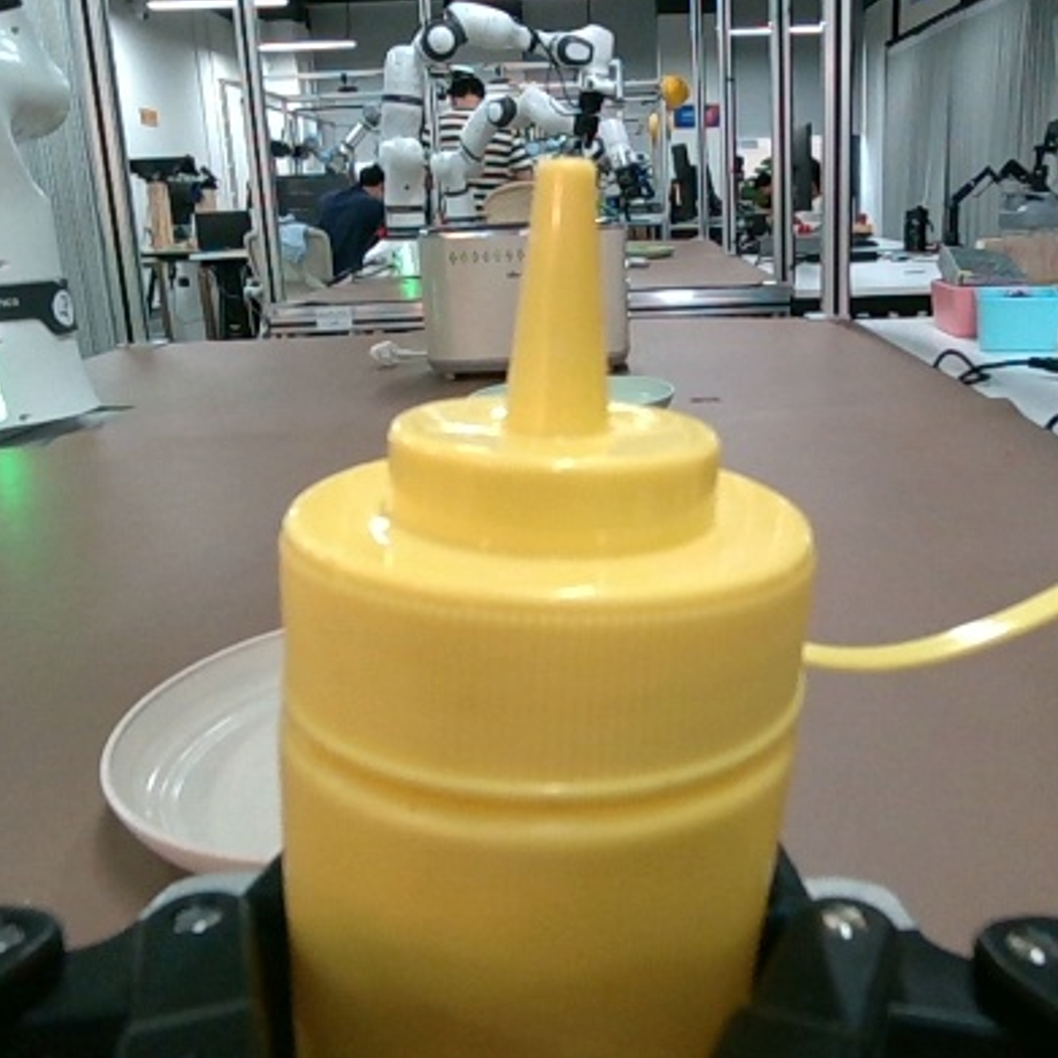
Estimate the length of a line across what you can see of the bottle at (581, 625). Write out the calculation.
Physical span ≈ 4.9 cm
Opposite edges: (285, 625), (805, 625)
Span in pixels = 805 − 285 = 520 px
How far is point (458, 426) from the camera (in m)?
0.103
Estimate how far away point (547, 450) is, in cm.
9.7
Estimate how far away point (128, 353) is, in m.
1.611
